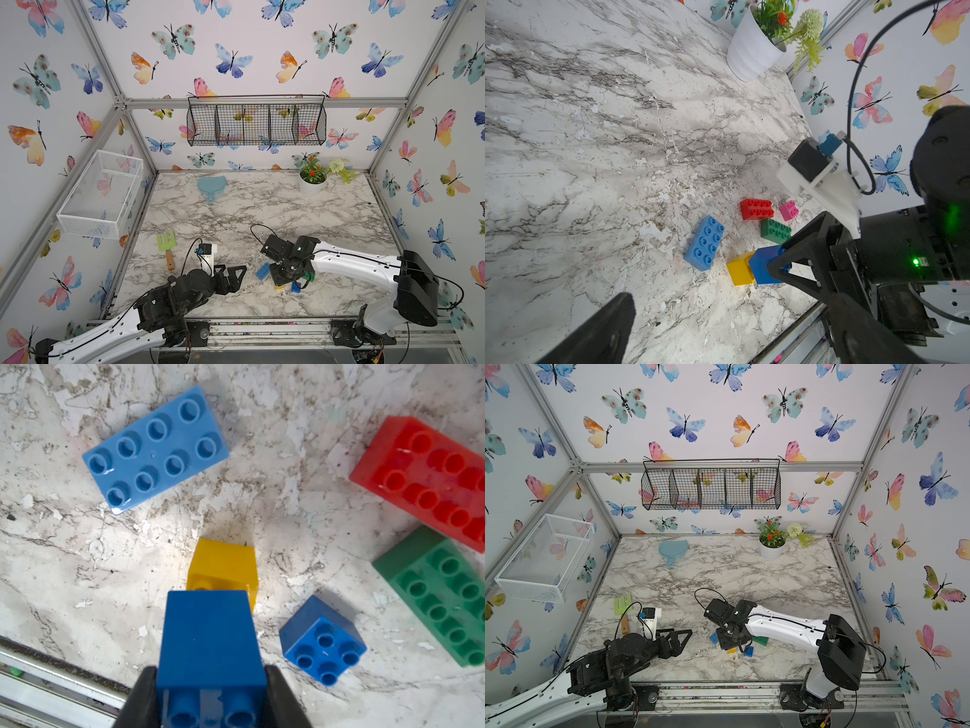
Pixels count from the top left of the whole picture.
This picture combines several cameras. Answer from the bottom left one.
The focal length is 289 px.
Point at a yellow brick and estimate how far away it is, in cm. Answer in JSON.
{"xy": [224, 563], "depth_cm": 14.2}
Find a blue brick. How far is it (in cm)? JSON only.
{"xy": [210, 635], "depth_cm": 9.4}
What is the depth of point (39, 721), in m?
0.22
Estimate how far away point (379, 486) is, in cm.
12.5
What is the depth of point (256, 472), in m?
0.15
